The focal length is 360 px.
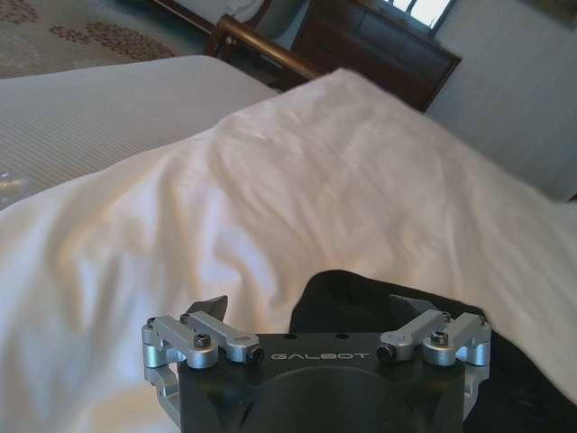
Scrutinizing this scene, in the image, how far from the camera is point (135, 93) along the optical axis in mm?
846

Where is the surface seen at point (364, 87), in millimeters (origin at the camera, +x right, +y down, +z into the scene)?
(258, -453, 1216)

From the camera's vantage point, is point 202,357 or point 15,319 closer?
point 202,357

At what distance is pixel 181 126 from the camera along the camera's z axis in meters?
0.828

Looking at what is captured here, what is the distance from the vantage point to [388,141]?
81.9cm

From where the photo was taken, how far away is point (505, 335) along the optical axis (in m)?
0.426

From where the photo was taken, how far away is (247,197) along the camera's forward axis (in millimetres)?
401

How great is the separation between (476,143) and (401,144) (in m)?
2.526

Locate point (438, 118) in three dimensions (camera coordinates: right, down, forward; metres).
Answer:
(1.244, -0.846, 2.951)

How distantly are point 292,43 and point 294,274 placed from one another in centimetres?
263.7

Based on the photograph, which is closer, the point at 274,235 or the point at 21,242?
the point at 21,242

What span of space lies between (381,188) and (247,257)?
339 millimetres

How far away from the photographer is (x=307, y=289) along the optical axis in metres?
0.329

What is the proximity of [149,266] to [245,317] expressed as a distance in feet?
0.274

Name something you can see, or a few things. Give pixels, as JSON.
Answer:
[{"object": "dark cloth", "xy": [361, 302]}]

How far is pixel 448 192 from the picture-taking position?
27.79 inches

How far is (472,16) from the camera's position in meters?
2.584

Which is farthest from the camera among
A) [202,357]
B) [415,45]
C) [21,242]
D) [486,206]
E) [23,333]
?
[415,45]
